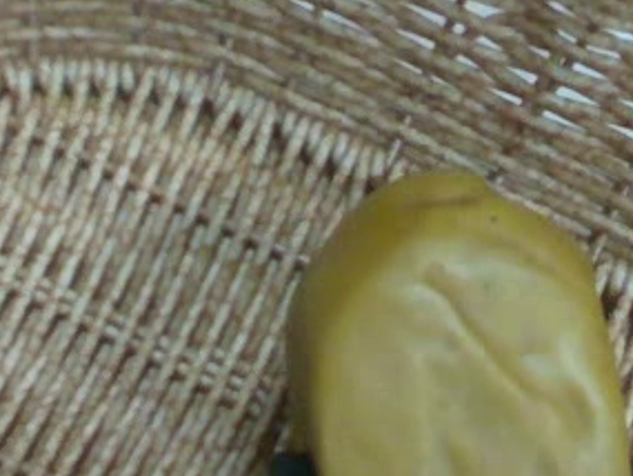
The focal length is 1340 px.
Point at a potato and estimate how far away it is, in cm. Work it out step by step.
Pixel: (469, 419)
Endpoints: (313, 466), (630, 441)
Apparent size = sqrt((630 - 313)^2 + (466 - 441)^2) = 318 px
True size ≈ 4.0 cm
Distance = focal length * true size / apparent size = 1340 * 4.0 / 318 = 16.9 cm
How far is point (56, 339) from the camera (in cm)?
25.8
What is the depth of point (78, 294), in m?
0.258
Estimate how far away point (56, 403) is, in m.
0.255
